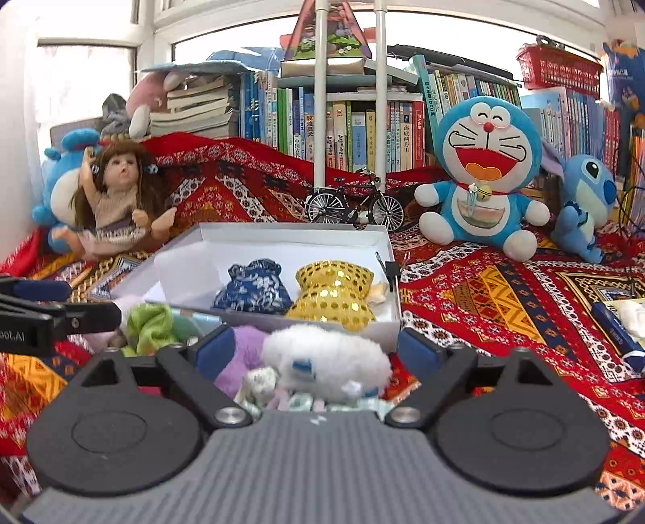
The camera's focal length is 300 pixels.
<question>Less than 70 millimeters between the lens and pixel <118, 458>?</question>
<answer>Yes</answer>
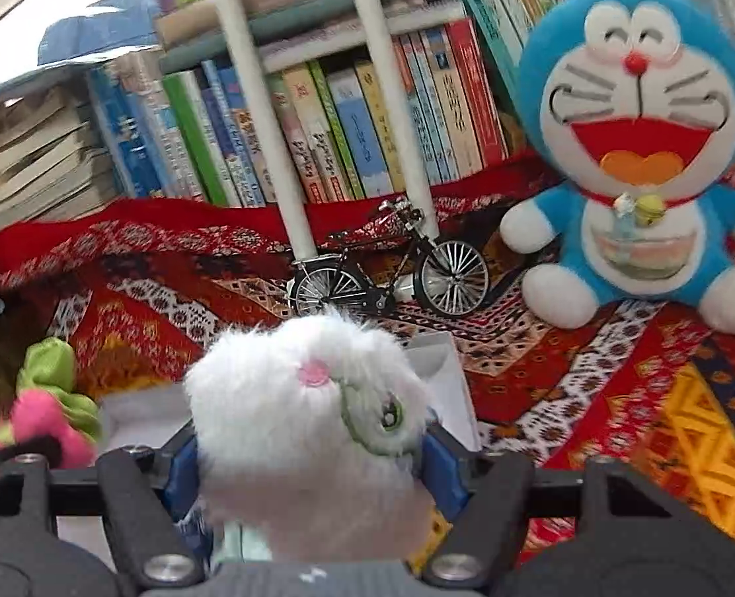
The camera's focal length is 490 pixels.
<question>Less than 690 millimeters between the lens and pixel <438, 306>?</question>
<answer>Yes</answer>
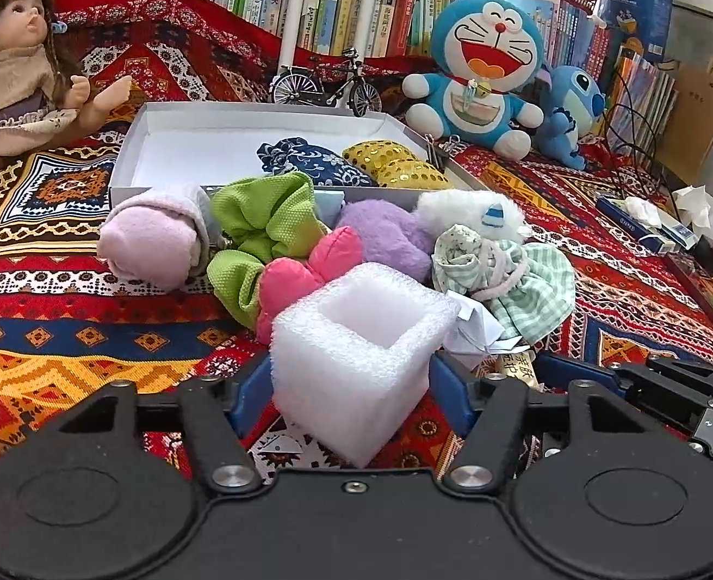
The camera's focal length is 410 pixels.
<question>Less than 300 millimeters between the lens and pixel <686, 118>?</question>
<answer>No</answer>
